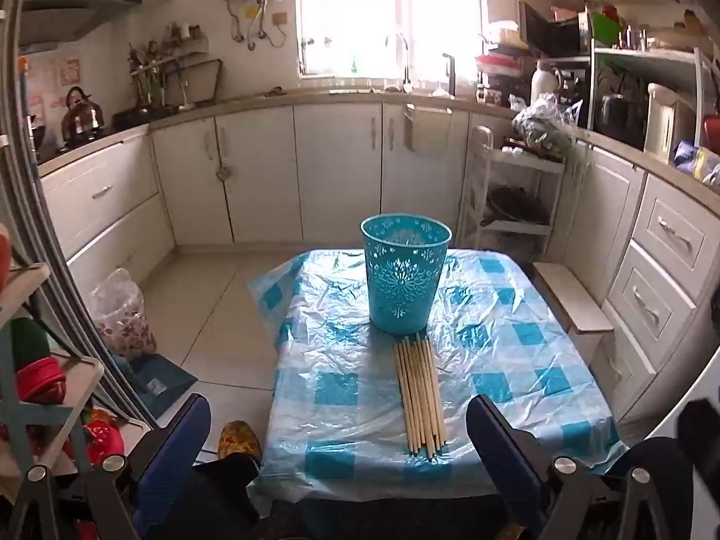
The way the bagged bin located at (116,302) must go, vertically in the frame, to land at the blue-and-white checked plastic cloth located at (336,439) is down.
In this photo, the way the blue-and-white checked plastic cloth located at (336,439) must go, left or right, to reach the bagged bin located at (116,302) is left.
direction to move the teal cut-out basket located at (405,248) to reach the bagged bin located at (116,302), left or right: left
